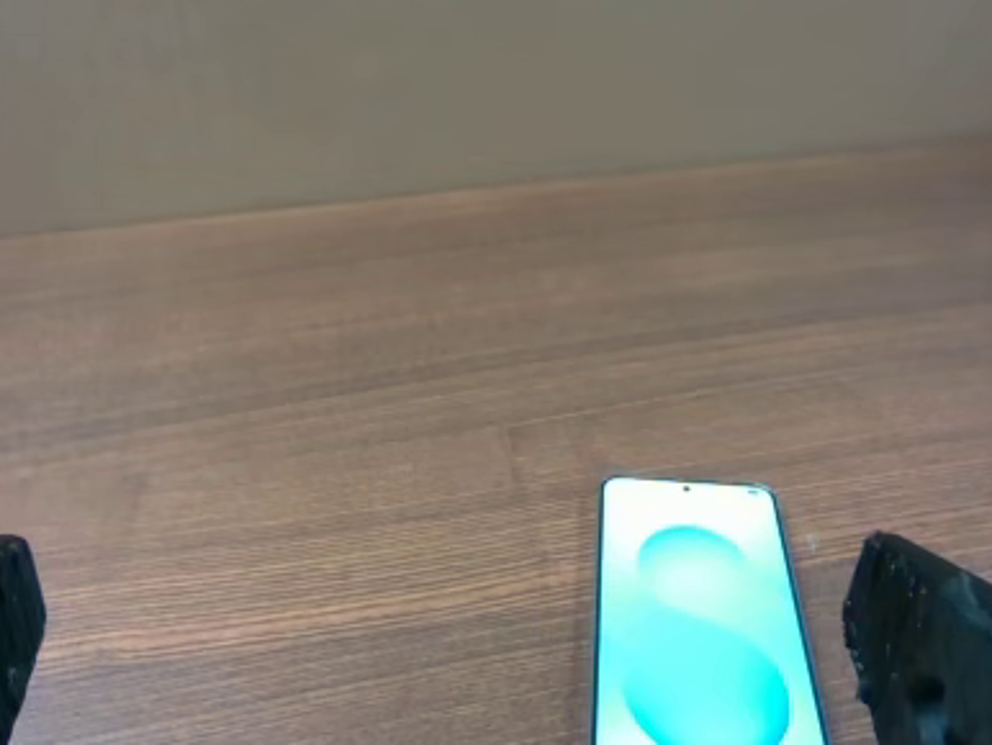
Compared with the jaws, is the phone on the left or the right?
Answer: right
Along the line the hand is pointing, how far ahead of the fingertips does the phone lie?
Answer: about 11.2 cm
